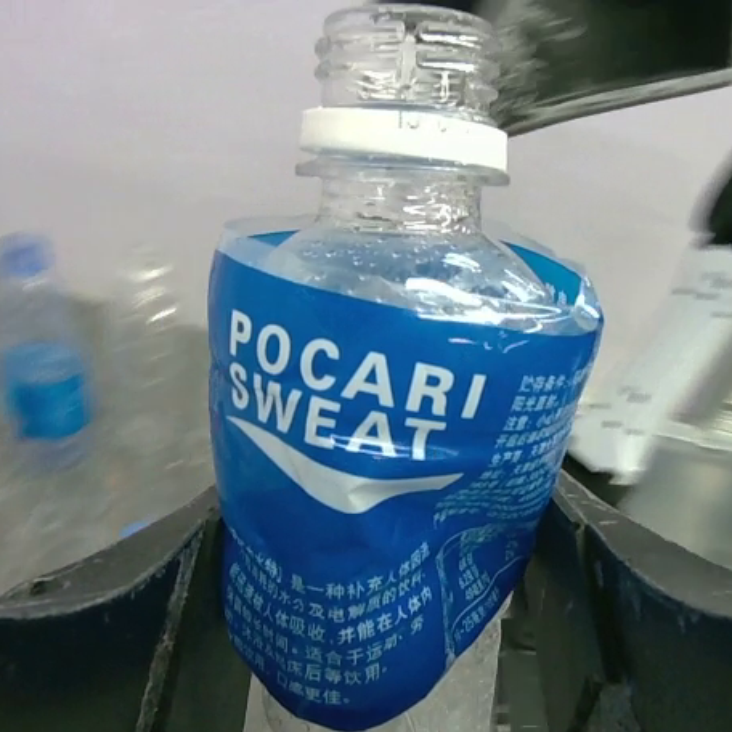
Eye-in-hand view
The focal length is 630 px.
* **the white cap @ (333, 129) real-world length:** 28 mm.
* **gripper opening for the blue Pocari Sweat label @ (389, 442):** 47 mm.
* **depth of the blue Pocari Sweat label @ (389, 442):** 76 mm.
